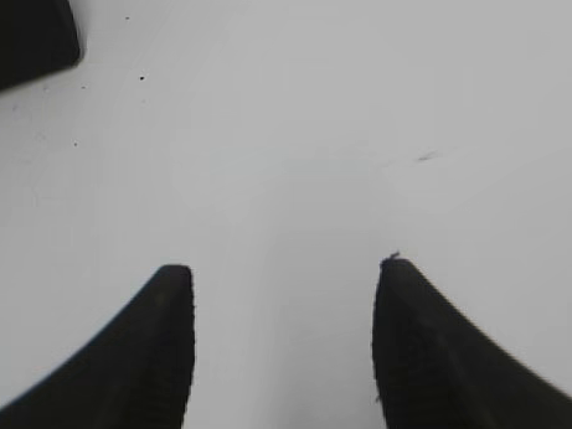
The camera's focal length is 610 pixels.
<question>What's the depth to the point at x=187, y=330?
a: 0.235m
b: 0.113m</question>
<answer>b</answer>
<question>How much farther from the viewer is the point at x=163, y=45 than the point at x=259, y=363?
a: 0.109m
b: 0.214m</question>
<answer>a</answer>
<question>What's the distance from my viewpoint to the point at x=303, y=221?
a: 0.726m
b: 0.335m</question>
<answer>b</answer>
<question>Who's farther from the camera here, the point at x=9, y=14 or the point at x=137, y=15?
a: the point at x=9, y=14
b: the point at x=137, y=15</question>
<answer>b</answer>
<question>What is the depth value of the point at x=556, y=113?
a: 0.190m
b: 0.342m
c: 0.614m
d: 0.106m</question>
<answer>b</answer>
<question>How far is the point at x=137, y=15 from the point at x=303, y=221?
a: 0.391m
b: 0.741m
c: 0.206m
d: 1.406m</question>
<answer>c</answer>
